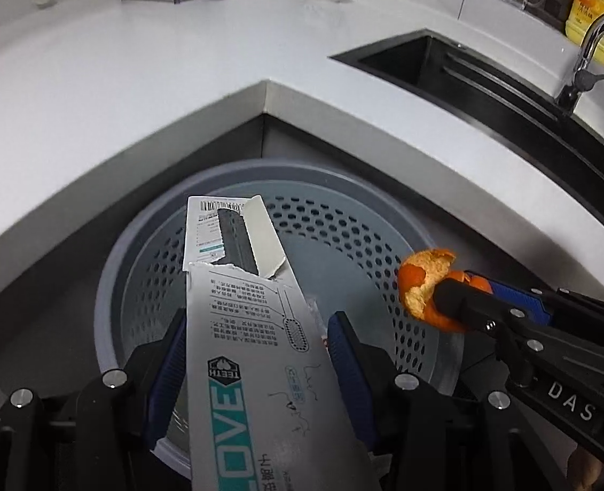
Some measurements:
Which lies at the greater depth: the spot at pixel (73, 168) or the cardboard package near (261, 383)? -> spot at pixel (73, 168)
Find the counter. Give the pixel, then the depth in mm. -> (58, 90), 223mm
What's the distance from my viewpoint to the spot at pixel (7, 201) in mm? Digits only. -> 138
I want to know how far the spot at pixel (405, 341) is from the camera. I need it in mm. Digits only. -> 282
